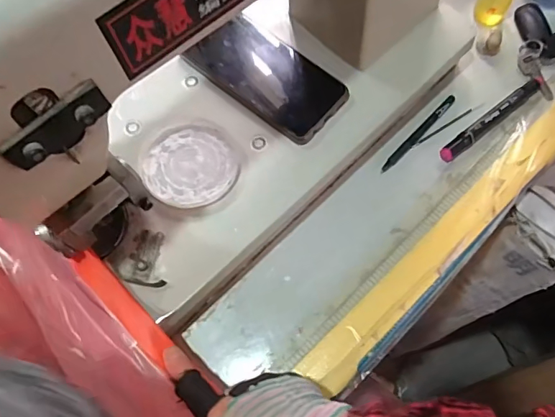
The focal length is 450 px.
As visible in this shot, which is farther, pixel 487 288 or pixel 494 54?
pixel 487 288

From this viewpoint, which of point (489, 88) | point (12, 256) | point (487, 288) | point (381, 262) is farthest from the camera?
point (487, 288)

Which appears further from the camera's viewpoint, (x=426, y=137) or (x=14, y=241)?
(x=426, y=137)

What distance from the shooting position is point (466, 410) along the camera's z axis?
29.2cm

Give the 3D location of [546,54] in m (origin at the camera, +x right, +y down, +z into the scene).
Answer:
(0.316, -0.180, 0.524)

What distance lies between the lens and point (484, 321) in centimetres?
111.1

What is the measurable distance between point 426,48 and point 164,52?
316 mm

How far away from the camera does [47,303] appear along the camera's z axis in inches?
15.23

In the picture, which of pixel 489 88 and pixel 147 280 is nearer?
pixel 147 280

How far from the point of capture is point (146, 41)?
26.7 cm

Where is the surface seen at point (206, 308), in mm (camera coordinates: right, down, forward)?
(-69, 99, 445)

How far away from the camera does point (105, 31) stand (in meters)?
0.245

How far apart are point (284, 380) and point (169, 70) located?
0.335m

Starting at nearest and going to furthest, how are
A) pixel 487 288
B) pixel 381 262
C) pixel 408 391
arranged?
pixel 381 262
pixel 487 288
pixel 408 391

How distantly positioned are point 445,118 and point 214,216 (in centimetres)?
28.0

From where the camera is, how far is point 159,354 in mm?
384

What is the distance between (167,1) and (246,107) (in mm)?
209

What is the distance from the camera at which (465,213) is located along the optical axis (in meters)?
0.458

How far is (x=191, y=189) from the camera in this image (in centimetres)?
43.5

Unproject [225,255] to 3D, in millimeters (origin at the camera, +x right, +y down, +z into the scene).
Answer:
(-46, 43, 409)

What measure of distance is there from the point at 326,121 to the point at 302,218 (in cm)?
10.1

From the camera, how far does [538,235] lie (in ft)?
1.675

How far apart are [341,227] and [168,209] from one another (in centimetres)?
17.1
